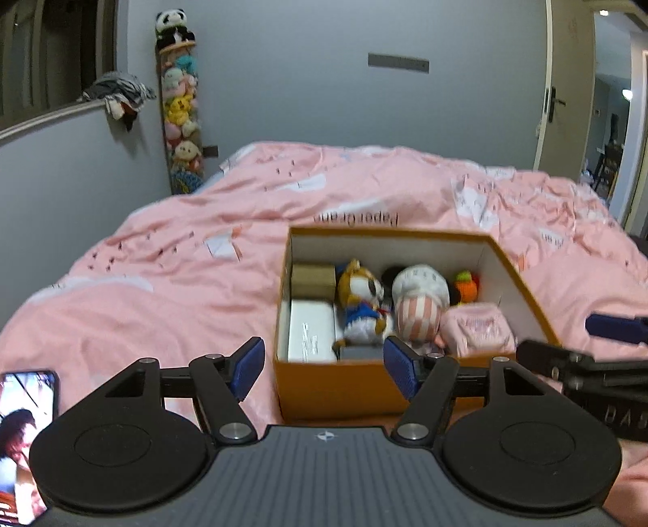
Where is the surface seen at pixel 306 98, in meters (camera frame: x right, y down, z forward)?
(-0.126, -1.178, 1.834)

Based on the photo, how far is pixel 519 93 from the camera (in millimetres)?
1601

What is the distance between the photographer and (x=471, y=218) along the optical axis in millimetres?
651

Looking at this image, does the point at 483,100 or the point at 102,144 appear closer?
the point at 102,144

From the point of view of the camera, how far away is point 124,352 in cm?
23.6

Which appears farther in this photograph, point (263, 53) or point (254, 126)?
point (254, 126)

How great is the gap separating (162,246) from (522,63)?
2491mm

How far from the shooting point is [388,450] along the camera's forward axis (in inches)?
2.15

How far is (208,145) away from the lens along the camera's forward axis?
6.581 ft

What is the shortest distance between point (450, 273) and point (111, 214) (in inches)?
67.19

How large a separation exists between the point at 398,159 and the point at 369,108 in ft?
4.603

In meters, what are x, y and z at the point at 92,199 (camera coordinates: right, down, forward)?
(-1.198, -0.368, 1.191)

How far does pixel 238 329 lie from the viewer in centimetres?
33.4

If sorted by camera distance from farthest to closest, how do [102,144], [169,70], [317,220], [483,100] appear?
1. [483,100]
2. [169,70]
3. [102,144]
4. [317,220]

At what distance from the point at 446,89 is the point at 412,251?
193.2 centimetres

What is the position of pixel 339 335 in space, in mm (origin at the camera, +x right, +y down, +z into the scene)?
(18, 83, 383)

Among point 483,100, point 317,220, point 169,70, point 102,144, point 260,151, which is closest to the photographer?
point 317,220

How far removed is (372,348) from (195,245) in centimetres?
34.9

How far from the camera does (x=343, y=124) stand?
192.7 centimetres

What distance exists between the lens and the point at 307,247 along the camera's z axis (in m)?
0.417

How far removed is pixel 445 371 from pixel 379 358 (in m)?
0.255

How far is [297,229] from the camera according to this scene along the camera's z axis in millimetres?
399

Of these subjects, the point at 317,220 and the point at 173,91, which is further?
the point at 173,91
